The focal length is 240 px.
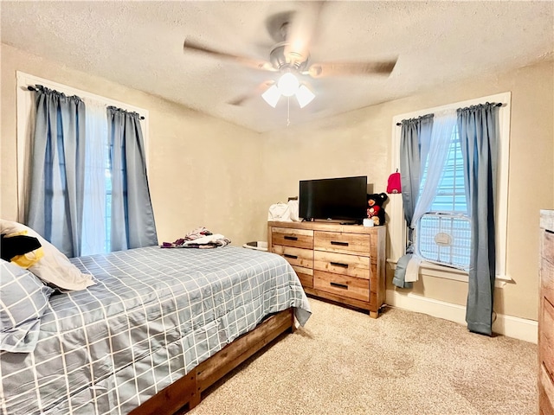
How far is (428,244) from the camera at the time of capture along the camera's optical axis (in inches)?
109

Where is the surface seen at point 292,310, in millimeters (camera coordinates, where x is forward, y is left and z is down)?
(2285, -143, 976)

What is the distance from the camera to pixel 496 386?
1.64 meters

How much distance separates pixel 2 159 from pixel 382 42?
10.5ft

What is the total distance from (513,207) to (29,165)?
4384 mm

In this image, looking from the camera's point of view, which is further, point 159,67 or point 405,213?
point 405,213

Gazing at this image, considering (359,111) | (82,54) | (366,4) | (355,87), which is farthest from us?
(359,111)

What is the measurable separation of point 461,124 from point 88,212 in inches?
152

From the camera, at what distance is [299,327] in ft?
7.73

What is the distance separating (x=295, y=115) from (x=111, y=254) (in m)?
2.82

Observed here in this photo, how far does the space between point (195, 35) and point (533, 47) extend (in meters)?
2.66

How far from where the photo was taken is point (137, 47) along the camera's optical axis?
199cm

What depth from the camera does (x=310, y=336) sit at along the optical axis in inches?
88.6

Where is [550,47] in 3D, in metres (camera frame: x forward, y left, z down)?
(1.93, -2.18, -1.27)

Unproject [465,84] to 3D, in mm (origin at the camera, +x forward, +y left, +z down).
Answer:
(2496, -1940, -1271)

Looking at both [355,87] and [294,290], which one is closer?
[294,290]

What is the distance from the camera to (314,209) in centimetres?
339

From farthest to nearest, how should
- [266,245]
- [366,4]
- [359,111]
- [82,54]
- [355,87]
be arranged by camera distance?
[266,245] > [359,111] > [355,87] > [82,54] > [366,4]

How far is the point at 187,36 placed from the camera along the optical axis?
1858 millimetres

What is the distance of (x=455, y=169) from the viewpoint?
256 centimetres

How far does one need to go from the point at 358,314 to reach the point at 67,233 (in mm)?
3061

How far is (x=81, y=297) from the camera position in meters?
1.23

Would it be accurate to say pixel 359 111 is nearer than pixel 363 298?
No
